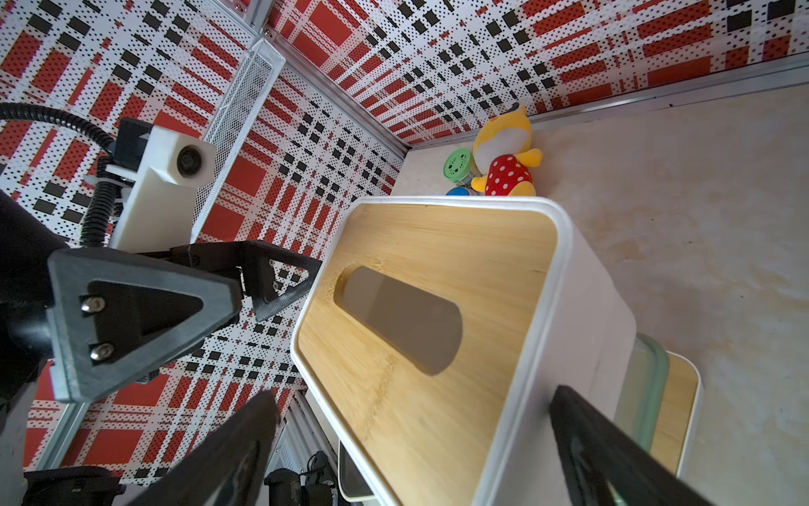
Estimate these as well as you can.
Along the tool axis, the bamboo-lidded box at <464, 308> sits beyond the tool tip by 1.3 in.
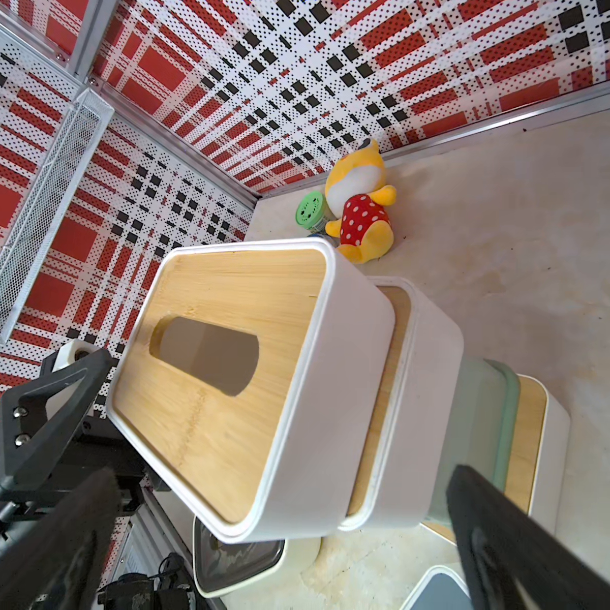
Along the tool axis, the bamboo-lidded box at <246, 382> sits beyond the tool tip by 2.7 in.
